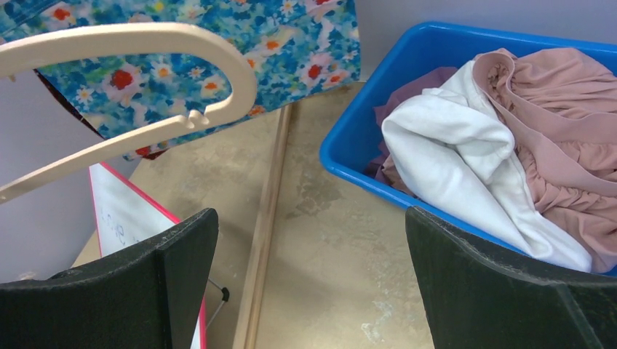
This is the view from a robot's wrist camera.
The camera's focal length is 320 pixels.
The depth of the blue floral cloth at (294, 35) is 369 mm.
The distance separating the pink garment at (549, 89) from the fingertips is 377 mm.
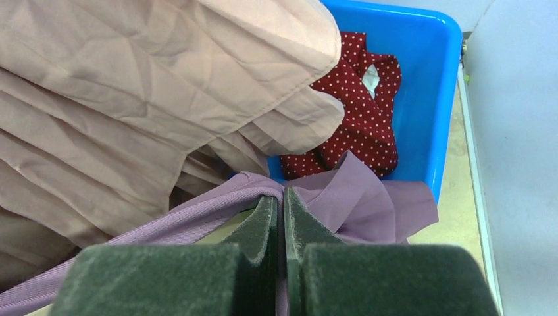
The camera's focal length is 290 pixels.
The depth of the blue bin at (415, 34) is 425 mm.
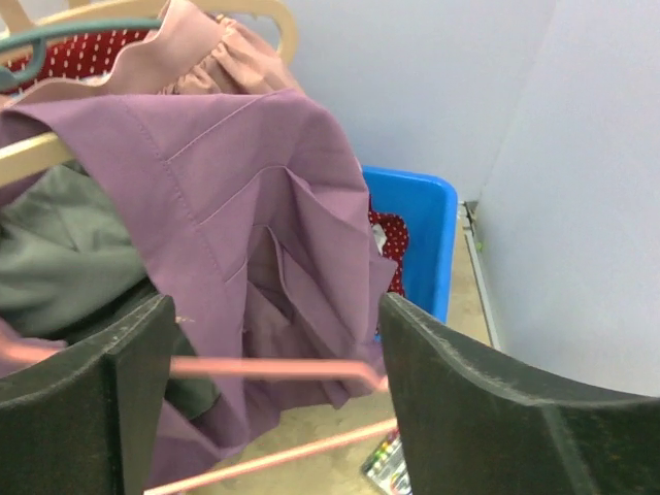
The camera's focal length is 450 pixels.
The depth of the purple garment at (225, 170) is 273 mm.
